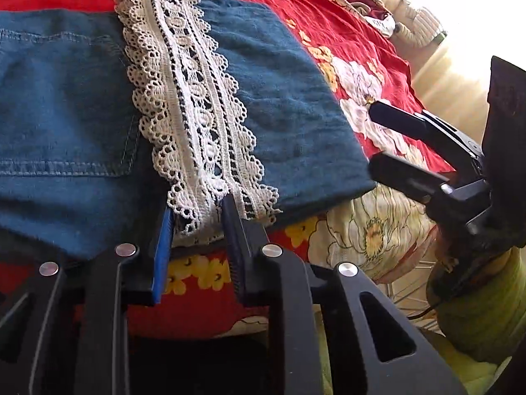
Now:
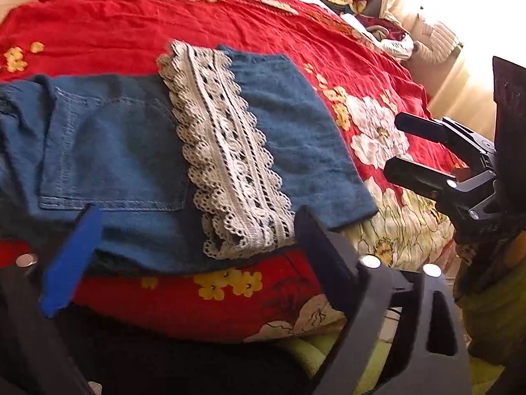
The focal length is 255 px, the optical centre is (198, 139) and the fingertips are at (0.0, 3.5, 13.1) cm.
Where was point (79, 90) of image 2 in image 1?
[15, 25]
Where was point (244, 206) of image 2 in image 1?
[199, 173]
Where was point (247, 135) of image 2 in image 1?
[216, 79]
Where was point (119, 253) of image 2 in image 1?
[36, 235]
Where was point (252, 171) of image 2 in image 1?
[219, 124]
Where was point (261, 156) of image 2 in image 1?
[232, 107]
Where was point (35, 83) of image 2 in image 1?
out of view
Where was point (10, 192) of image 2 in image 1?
out of view
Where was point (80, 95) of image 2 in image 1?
[15, 30]
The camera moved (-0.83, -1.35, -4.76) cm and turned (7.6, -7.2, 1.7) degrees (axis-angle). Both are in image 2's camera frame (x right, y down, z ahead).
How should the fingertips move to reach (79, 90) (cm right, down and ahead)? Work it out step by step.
Same point in image 1: (15, 25)
Lens distortion: too large to triangulate
Estimated depth ≈ 20.0 cm
Right of the camera ≈ -10.2 cm
Down from the camera ≈ -4.3 cm
Offset = (right, down, depth) - fingertips = (-10.2, -4.3, 20.0) - (0.0, 3.5, 13.1) = (-10.2, -7.8, 6.9) cm
Between the fingers? no
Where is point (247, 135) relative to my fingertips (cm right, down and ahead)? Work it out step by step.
Same point in image 1: (216, 79)
Lens distortion: small
Without the rotation = (216, 79) rotated by (-7.6, 7.2, -1.7) degrees = (247, 112)
Parallax in y = 112 - 135 = -23 px
Pixels from centre = 112 - 139 = -27 px
Depth = (focal length · move down - pixels from centre · move ahead) / parallax = (255 · (-1.35) - (-27) · (-4.76)) / (-23) = (-344.25 - 128.52) / (-23) = -472.77 / (-23) = 20.6 cm
Right of the camera = (x - centre x) · depth / focal length = (247 - 198) · 20.6 / 255 = 4.0 cm
Down from the camera = (y - centre y) · depth / focal length = (135 - 139) · 20.6 / 255 = -0.3 cm
Offset = (right, down, depth) - fingertips = (4.0, -0.3, 20.6) - (0.0, 3.5, 13.1) = (4.0, -3.8, 7.5) cm
Between the fingers? no
